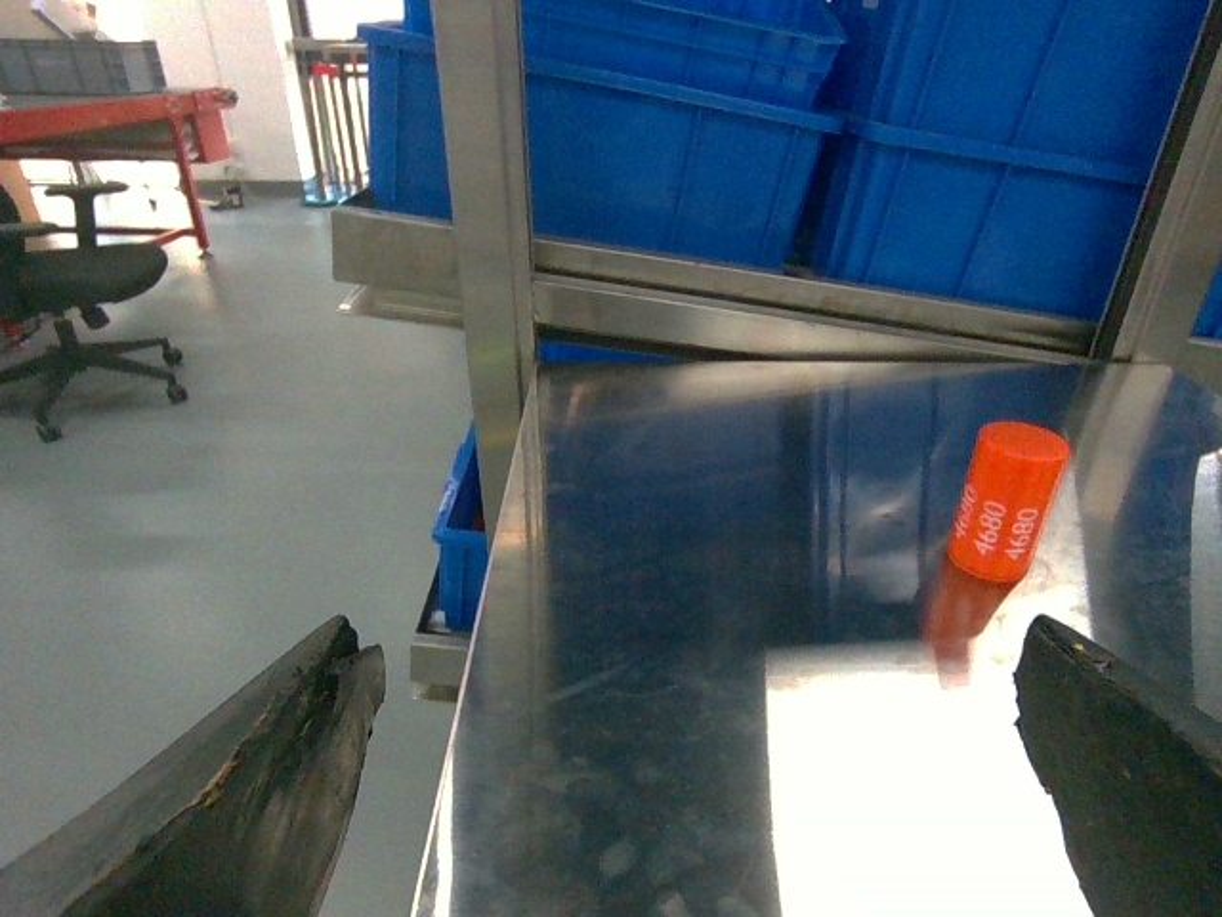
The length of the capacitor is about 9.5 cm.
